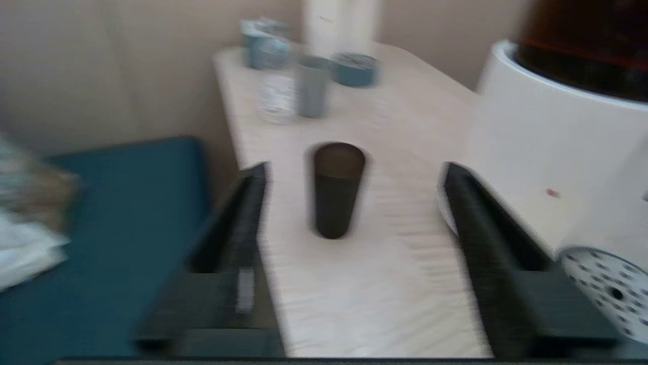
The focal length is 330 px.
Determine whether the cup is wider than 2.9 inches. No
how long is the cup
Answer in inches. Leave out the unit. 5.0
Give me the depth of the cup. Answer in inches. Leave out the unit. 15.7
